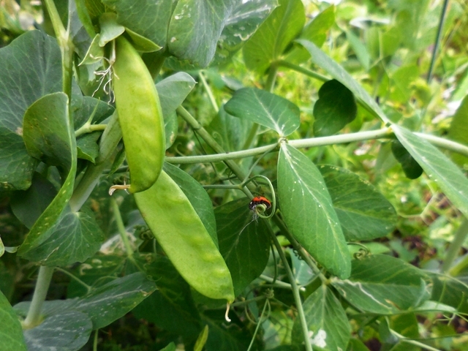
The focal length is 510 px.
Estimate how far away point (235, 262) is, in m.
0.304
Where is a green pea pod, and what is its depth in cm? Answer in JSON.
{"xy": [137, 116], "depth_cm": 21.2}
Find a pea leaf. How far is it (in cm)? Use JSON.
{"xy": [53, 150], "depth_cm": 24.2}
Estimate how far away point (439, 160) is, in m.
0.335
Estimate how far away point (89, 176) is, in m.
0.259
